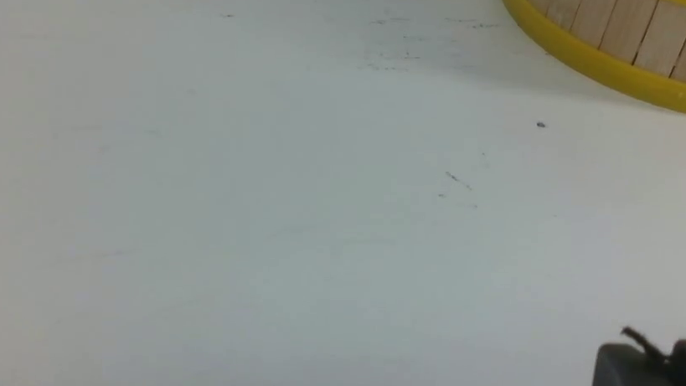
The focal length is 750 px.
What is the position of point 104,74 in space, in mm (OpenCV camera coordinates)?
(-109, -54, 350)

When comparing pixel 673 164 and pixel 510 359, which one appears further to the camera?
pixel 673 164

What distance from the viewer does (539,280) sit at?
28.5cm

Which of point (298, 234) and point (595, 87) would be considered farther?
point (595, 87)

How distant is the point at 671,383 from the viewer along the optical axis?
100mm

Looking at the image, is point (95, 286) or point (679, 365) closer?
point (679, 365)

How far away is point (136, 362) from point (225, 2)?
0.225 m

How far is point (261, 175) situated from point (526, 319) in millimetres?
120

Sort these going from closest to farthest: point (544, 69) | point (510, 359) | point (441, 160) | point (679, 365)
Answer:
point (679, 365) < point (510, 359) < point (441, 160) < point (544, 69)

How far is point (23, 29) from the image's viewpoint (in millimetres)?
368

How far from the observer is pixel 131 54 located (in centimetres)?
36.4

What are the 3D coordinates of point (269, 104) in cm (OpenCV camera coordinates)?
(-3.4, -4.1, 34.7)

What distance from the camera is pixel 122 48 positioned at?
1.201 ft

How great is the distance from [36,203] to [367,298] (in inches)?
5.12

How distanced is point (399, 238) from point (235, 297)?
69mm

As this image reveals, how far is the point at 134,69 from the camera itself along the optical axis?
0.355 m

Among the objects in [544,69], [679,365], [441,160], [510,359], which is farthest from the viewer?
[544,69]

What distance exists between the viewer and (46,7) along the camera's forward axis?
38.5cm

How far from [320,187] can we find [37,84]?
5.38 inches

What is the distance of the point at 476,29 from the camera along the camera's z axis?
412 millimetres

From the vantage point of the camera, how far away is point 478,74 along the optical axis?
15.01 inches

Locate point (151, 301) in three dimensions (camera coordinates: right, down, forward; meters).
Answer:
(-0.066, 0.037, 0.261)

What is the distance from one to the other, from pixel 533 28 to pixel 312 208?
0.599ft
